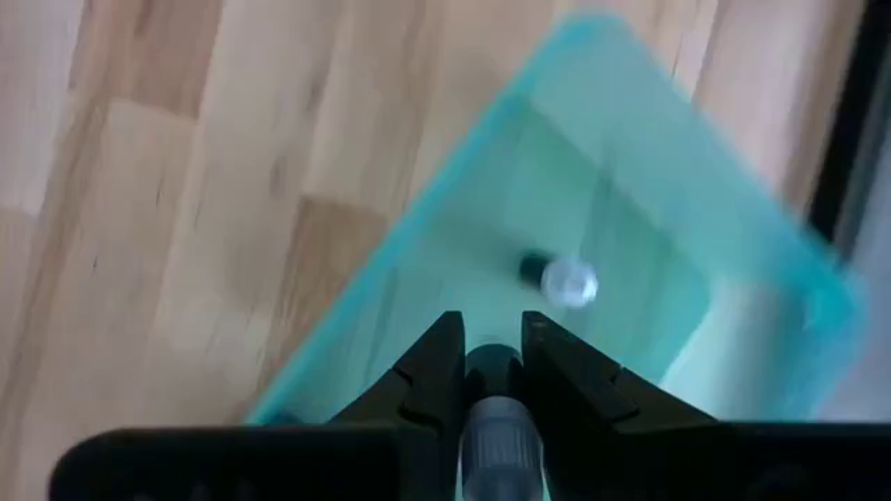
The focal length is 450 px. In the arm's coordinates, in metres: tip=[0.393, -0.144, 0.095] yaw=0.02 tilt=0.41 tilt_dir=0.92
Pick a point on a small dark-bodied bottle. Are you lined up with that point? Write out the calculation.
Small dark-bodied bottle: pixel (489, 369)
Spot straight below the gripper: (418, 282)
Gap right in the image ≈ -0.007 m (measured in the arm's xy plane; from this camera angle, the point appears right of the landing spot)
Gap up in the image ≈ -0.005 m
Image right, in the arm's axes = (cos(yaw), sin(yaw)) = (cos(0.02), sin(0.02)) = (1.000, 0.020)
Image up, in the arm's axes = (-sin(yaw), cos(yaw)) = (-0.020, 1.000)
Move = gap right * image right + gap up * image up = -0.007 * (1.000, 0.020) + (-0.005) * (-0.020, 1.000) = (-0.007, -0.005) m
New position = tip + move = (0.393, -0.144) + (-0.007, -0.005) = (0.386, -0.149) m
Length of the move = sqrt((-0.007)^2 + (-0.005)^2) = 0.009 m
Lined up (within 0.02 m)? 0.009 < 0.02, so yes
